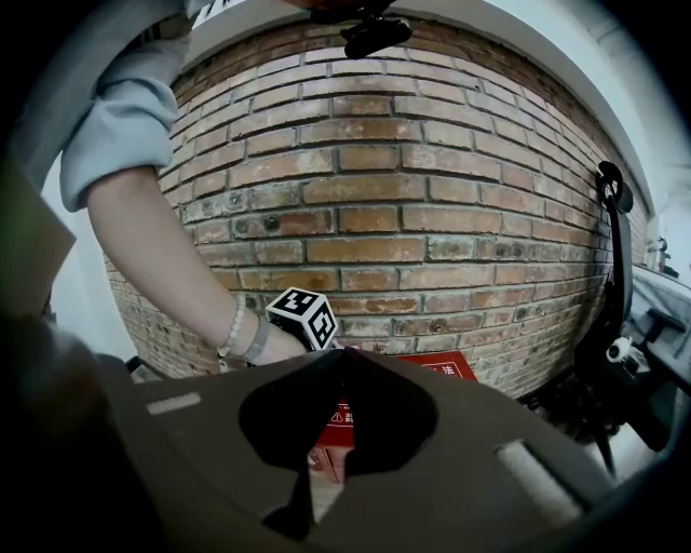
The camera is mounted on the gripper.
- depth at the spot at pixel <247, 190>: 11.8 inches
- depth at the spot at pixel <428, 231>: 11.8 inches
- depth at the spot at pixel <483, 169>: 9.9 inches
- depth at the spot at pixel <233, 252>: 13.3 inches
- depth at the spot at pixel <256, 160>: 11.1 inches
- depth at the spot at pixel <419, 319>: 13.8 inches
